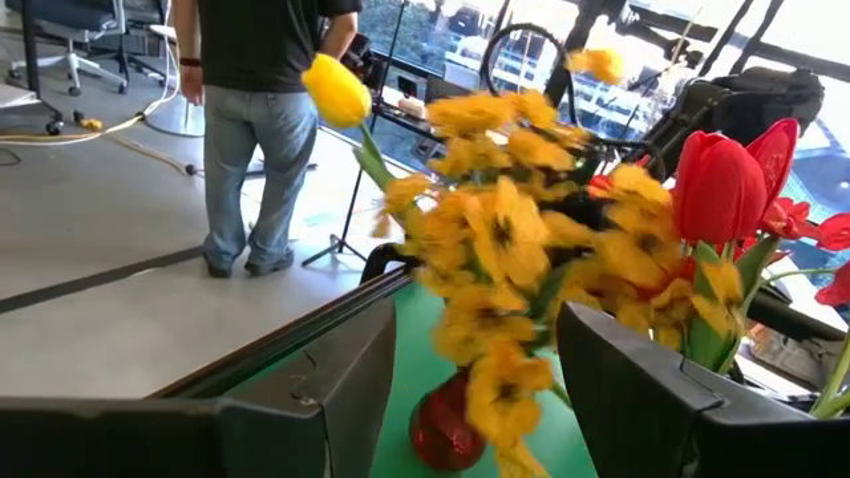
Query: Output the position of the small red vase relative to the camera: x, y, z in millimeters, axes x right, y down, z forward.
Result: 16, 159, 338
